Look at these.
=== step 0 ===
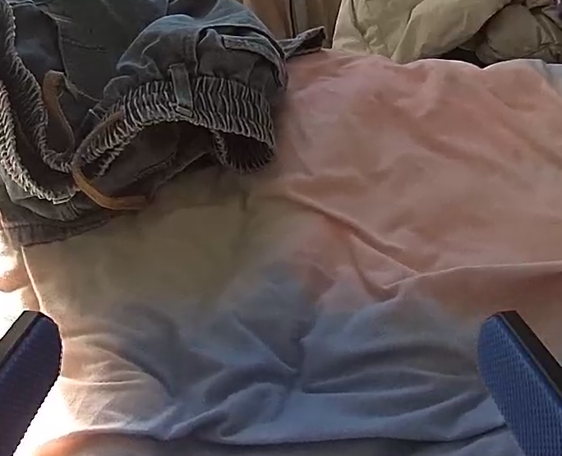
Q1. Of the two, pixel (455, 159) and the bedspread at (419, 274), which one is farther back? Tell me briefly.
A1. Pixel (455, 159) lies farther out.

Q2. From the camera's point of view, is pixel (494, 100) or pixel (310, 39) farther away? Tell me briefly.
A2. Pixel (310, 39) sits farther back.

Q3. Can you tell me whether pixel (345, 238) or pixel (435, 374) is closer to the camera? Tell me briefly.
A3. That would be pixel (435, 374).

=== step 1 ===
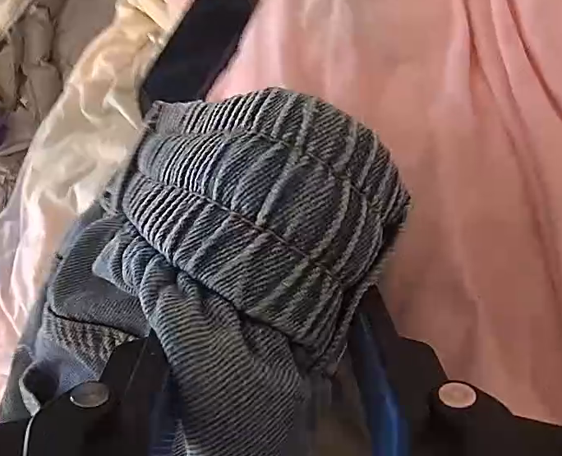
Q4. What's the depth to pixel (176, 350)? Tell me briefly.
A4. Pixel (176, 350) sits about 9.7 cm away.

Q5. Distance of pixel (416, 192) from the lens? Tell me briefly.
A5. Somewhere near 18.7 cm.

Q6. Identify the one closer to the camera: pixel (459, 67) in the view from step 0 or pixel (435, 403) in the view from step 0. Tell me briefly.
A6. Going with pixel (435, 403) in the view from step 0.

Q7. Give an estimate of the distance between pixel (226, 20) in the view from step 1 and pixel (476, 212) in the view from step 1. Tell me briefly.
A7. Roughly 21.9 cm in a straight line.

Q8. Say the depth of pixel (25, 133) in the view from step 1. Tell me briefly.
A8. Looks like 77.3 cm.

